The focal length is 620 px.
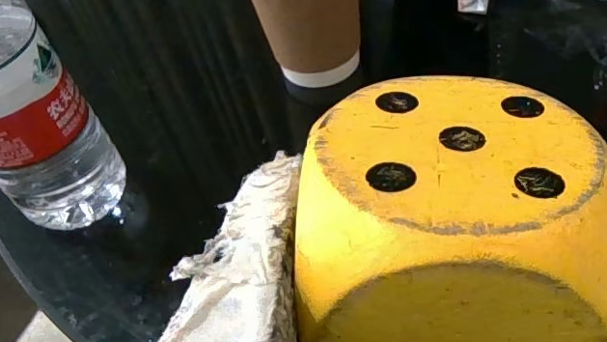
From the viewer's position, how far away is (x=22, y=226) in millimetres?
410

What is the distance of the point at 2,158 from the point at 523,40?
13.46 inches

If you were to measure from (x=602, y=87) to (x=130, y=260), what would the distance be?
0.320 m

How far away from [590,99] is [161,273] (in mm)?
291

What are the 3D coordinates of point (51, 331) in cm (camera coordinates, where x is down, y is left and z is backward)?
(22.2, 34.0, -89.1)

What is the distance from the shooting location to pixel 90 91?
1.623ft

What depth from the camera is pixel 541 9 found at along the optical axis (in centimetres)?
46.3

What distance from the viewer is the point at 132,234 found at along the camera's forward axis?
0.389 m

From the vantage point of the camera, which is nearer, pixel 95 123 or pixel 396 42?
pixel 95 123

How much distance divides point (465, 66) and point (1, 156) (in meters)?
0.293

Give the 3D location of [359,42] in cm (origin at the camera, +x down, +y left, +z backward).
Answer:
(-9.0, -4.1, -44.6)

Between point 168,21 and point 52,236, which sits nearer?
point 52,236

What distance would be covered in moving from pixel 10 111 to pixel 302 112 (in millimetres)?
178

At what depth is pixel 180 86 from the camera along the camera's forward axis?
480mm

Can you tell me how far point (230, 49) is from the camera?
0.501 meters

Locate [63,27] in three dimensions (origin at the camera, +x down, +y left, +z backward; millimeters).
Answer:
(-118, 197, -562)

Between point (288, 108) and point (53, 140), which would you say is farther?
point (288, 108)

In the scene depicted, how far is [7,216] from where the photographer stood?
1.371 ft

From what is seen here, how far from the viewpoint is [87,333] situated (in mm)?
347

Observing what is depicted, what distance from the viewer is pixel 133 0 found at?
22.59 inches

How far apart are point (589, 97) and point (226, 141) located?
245 mm

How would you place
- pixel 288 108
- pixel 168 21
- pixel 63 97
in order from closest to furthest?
pixel 63 97, pixel 288 108, pixel 168 21

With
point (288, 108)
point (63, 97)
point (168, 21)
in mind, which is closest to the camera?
point (63, 97)
